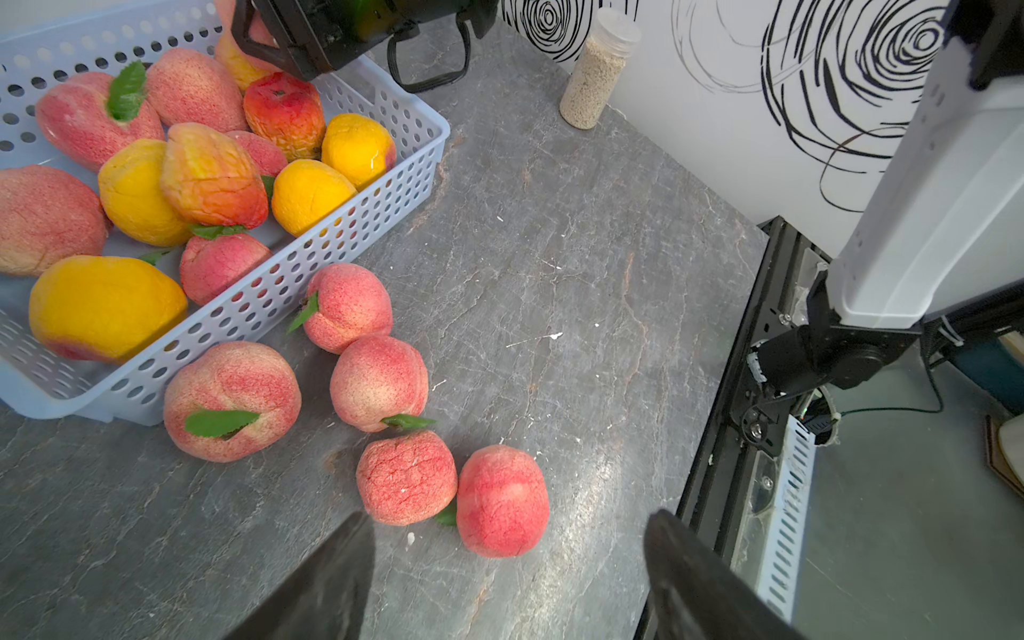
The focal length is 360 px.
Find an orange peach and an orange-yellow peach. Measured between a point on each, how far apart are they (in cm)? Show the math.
Orange peach: at (378, 381), depth: about 24.6 cm
Orange-yellow peach: at (211, 183), depth: about 24.6 cm
Gap in the image plane: about 17.2 cm
Depth gap = 24.6 - 24.6 = 0.0 cm
Distance = sqrt(gap in the image plane^2 + depth gap^2) = sqrt(17.2^2 + 0.0^2) = 17.2 cm
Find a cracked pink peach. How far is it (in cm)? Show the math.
Location: (407, 478)
Opposite edges: (359, 491), (455, 466)
Apparent span = sqrt((455 - 359)^2 + (491 - 466)^2) = 99 px
Physical span: about 6.5 cm
Depth = focal length * physical span / apparent span = 360 * 6.5 / 99 = 23.6 cm
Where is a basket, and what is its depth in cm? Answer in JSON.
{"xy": [129, 36], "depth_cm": 30.6}
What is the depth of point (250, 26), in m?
0.28
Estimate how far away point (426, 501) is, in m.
0.25
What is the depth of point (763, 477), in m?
0.39
